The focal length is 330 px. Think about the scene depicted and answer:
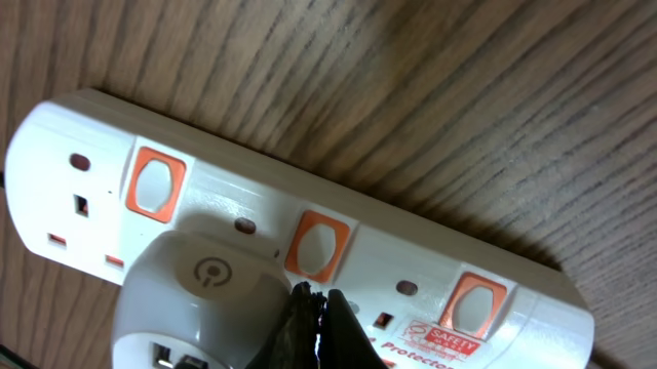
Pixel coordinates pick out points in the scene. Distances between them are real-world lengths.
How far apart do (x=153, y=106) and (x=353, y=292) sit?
97 millimetres

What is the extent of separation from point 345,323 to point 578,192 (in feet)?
0.305

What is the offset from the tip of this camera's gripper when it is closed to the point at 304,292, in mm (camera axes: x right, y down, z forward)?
(-5, -6, -8)

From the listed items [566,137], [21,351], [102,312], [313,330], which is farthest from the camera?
[21,351]

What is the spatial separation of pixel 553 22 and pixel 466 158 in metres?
0.044

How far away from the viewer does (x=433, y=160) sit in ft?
0.369

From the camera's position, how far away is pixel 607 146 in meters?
0.102

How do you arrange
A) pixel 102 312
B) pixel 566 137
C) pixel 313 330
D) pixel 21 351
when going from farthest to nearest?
pixel 21 351, pixel 102 312, pixel 566 137, pixel 313 330

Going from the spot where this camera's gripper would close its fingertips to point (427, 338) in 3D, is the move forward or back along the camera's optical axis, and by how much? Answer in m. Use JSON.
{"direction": "forward", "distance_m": 0.023}

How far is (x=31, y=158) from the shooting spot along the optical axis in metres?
0.108

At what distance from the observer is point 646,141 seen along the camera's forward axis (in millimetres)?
99

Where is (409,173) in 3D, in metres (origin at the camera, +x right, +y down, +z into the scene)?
(0.029, -0.003, 0.116)

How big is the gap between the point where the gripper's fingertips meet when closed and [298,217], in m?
0.028

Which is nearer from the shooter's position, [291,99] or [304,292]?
[304,292]

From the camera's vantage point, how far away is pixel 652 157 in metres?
0.101

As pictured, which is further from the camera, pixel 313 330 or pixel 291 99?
pixel 291 99

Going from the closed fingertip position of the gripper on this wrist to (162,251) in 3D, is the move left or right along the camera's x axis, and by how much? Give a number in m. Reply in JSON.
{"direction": "left", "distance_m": 0.044}

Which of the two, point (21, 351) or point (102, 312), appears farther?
point (21, 351)

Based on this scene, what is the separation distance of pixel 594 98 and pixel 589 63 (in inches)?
0.44

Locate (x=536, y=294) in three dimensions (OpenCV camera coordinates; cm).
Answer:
(7.0, 3.7, 10.9)

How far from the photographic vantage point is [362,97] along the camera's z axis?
10.6 centimetres

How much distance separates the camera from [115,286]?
0.578 ft

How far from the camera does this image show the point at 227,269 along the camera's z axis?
9.0 centimetres

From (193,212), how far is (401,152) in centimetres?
7.2

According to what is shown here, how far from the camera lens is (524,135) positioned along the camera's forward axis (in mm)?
104

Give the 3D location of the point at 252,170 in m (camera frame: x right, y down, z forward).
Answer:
(-0.024, -0.004, 0.109)

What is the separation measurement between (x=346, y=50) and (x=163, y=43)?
6.0 centimetres
